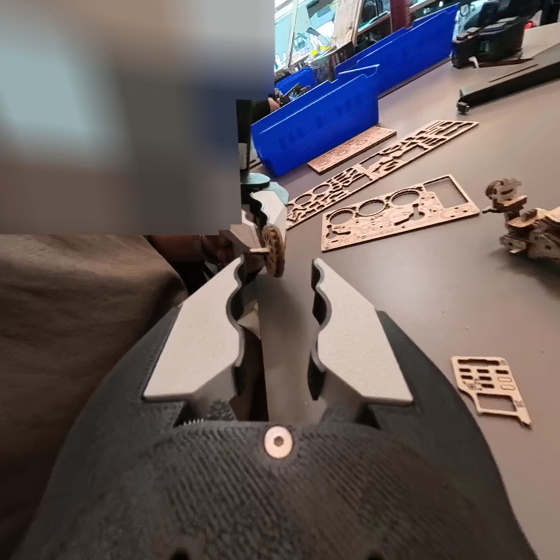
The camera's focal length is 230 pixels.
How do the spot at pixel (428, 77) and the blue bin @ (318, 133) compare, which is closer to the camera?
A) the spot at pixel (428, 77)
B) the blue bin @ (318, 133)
B)
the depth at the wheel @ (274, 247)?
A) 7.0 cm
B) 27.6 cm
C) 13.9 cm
C)
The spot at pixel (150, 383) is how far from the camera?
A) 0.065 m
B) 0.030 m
A)
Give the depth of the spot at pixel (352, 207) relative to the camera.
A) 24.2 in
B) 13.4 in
B)
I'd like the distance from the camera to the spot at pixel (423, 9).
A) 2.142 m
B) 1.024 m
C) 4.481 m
A)
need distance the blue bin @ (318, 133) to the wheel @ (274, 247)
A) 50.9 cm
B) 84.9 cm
A)
